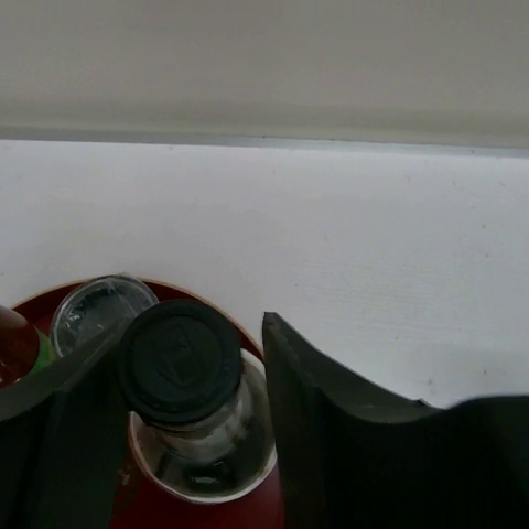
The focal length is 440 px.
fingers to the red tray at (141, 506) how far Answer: 0.226 m
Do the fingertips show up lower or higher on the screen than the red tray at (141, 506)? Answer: higher
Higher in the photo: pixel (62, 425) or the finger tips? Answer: the finger tips
